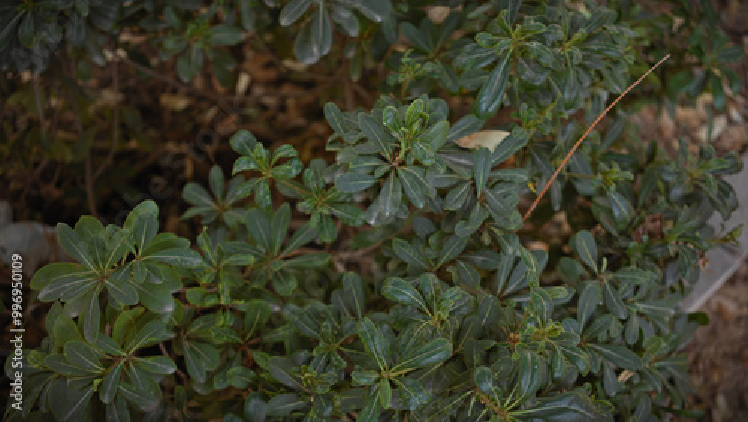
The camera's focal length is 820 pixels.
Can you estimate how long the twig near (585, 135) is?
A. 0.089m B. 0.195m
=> B
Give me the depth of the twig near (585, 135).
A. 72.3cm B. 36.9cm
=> A
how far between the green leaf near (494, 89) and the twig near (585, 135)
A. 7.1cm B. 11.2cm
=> B
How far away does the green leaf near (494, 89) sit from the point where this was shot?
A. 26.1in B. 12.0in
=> A
